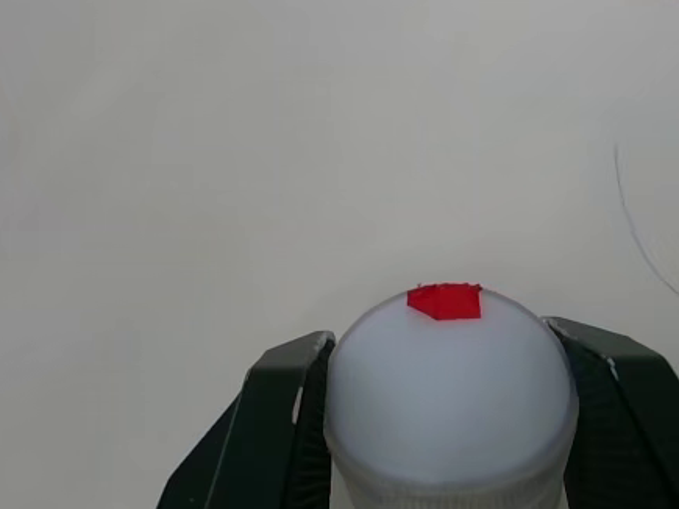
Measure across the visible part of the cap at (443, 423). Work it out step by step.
True size ≈ 3.3 cm
Endpoints: (327, 413), (574, 435)
Size in the image = sqrt((574 - 327)^2 + (435 - 413)^2) = 248 px
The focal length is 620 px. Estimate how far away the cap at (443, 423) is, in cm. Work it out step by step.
Depth = focal length * true size / size in the image = 620 * 3.3 / 248 = 8.2 cm
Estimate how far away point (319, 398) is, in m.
0.08
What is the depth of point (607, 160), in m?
0.13
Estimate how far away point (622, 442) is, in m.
0.07
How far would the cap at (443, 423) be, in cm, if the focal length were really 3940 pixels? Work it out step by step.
Depth = focal length * true size / size in the image = 3940 * 3.3 / 248 = 52.4 cm
